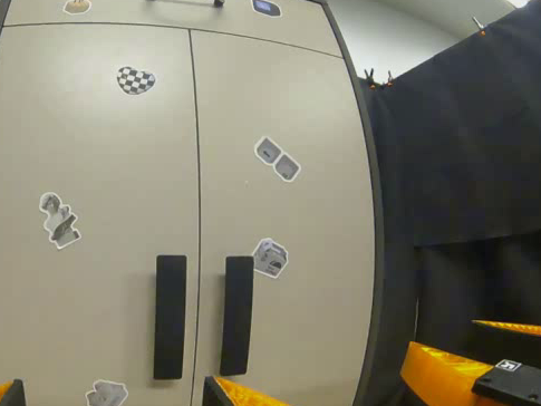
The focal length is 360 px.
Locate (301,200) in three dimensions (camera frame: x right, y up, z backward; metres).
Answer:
(0.039, 0.004, -0.438)

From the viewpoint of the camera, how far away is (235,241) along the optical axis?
15.36 inches

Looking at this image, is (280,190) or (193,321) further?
(280,190)

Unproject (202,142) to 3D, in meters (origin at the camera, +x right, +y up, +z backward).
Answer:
(-0.074, 0.078, -0.395)

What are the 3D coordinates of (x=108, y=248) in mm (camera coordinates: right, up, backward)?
(-160, -52, -327)

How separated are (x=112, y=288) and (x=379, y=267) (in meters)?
0.35

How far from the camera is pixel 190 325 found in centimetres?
35.1

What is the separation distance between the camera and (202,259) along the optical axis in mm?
370

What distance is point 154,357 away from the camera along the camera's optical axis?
0.30m

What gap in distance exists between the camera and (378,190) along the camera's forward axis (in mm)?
502

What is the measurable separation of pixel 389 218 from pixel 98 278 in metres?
1.12

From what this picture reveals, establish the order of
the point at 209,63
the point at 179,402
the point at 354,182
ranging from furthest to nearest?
1. the point at 354,182
2. the point at 209,63
3. the point at 179,402

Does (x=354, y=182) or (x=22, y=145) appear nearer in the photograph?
(x=22, y=145)

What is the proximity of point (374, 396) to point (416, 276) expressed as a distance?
1.645 feet

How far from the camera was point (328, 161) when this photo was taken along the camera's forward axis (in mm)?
468

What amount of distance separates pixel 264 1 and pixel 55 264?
0.54 metres

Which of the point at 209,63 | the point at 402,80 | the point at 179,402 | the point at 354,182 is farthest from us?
the point at 402,80

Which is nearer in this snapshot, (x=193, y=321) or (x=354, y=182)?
(x=193, y=321)

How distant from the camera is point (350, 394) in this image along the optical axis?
0.44 meters

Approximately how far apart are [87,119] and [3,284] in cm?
22.3

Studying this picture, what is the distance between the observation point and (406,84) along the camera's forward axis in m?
1.38

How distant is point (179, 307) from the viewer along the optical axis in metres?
0.32

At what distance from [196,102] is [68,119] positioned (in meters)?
0.15
